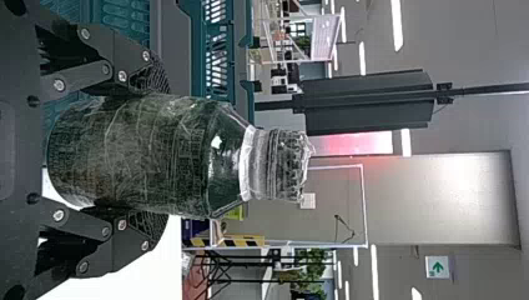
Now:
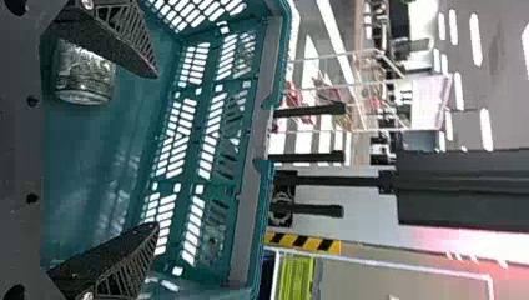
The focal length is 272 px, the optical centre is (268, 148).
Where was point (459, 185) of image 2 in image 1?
[347, 101]
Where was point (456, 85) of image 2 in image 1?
[341, 20]
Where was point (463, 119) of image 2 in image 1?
[345, 50]
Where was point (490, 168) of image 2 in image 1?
[365, 87]
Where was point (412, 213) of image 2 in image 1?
[315, 125]
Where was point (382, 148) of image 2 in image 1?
[281, 79]
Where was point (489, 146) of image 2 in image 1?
[363, 72]
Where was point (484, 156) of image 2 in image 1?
[362, 79]
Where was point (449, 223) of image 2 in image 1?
[340, 129]
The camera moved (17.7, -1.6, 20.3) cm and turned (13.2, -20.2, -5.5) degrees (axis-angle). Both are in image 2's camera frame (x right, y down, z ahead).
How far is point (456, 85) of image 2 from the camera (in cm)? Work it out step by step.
Same point in image 1: (341, 20)
Lens distortion: small
With the camera's turn undone = (341, 20) rotated by (-13.2, 20.2, 5.5) degrees = (459, 88)
Disparity in x = 459 - 456 = 3 px, too small to triangulate
Estimated depth ~ 591.6 cm
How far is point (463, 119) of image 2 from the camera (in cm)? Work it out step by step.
Same point in image 1: (345, 50)
Lens distortion: small
With the camera's turn undone = (345, 50) rotated by (-13.2, 20.2, 5.5) degrees = (465, 119)
Disparity in x = 465 - 463 = 2 px, too small to triangulate
Estimated depth ~ 555.8 cm
